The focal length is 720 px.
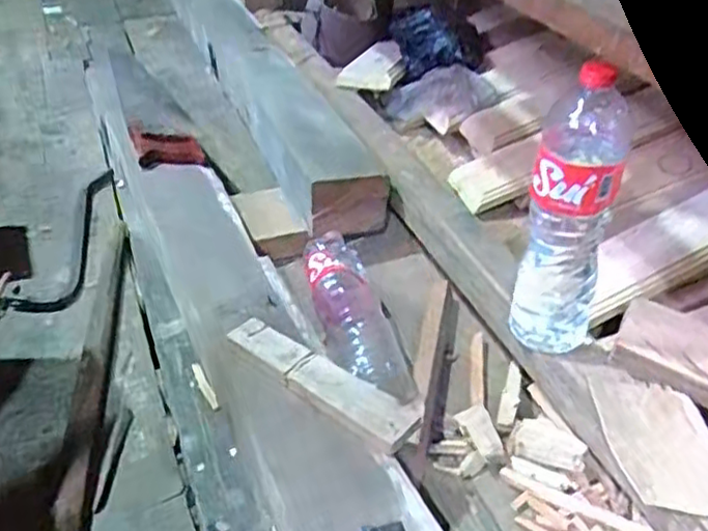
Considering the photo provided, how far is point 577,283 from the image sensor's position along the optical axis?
735 mm

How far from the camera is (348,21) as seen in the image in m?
1.40

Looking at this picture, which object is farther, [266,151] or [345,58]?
[345,58]

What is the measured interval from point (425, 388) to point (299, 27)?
3.003 ft

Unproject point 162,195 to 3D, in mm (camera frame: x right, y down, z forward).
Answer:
(-282, -103, 1051)

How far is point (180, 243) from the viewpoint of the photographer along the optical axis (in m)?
0.99

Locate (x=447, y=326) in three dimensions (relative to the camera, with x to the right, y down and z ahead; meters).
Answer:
(0.121, 0.079, 0.930)

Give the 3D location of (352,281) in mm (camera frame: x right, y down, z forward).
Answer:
(-1, 21, 928)

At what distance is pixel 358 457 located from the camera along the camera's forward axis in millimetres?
672

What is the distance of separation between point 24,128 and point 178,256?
571 mm

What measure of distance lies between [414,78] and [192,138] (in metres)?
0.44

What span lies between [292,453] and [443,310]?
13.17 inches

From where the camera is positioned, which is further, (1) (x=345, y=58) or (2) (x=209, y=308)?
(1) (x=345, y=58)

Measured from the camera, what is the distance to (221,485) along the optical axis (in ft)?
2.47

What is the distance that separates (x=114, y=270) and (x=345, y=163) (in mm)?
373

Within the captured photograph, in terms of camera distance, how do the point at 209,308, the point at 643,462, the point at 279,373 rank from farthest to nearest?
the point at 209,308 > the point at 279,373 > the point at 643,462

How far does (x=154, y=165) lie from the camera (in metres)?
1.09

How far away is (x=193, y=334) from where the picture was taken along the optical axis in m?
0.90

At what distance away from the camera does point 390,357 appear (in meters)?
0.79

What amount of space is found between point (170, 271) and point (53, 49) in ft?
2.94

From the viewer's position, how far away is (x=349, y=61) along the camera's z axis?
4.506ft

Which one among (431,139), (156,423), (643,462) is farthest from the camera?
(431,139)

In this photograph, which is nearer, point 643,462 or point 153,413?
point 643,462
